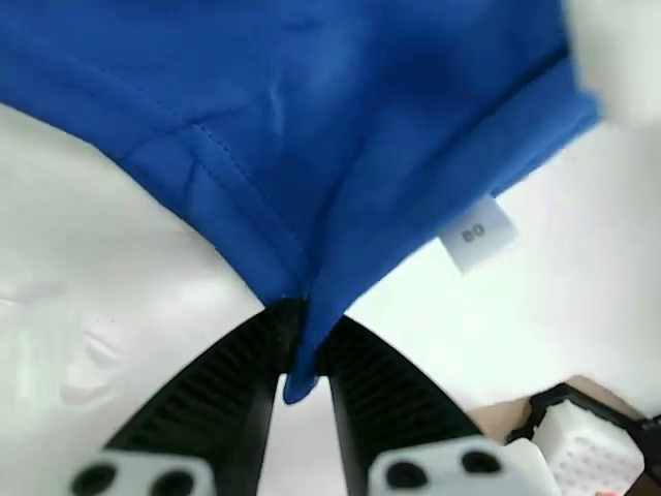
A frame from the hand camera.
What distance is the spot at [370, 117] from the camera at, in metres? 0.133 m.
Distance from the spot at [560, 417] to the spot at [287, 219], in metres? 0.156 m.
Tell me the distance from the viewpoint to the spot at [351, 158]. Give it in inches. 5.4 in.
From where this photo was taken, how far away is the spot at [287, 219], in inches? 5.7 in.
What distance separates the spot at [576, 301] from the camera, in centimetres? 18.2 cm.
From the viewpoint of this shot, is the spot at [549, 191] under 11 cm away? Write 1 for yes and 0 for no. 0
